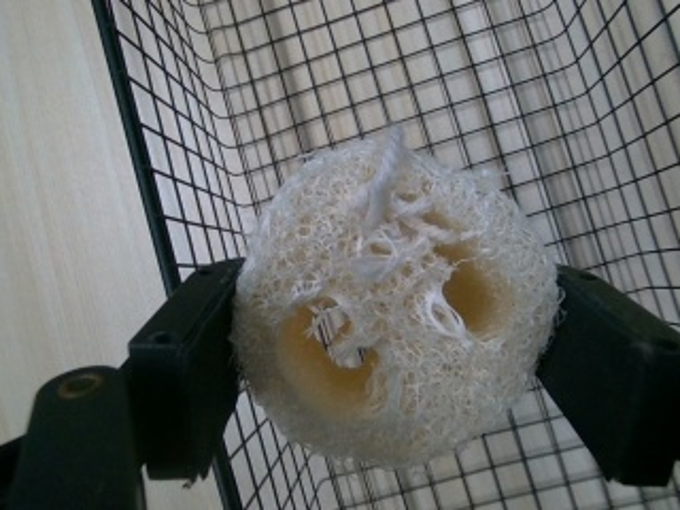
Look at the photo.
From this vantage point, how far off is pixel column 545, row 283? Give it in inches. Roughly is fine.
3 in
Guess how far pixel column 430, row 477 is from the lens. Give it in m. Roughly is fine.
0.19 m
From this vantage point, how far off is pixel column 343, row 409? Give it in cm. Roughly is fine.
7 cm
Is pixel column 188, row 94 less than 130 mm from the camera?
no
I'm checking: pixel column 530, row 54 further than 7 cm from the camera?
yes
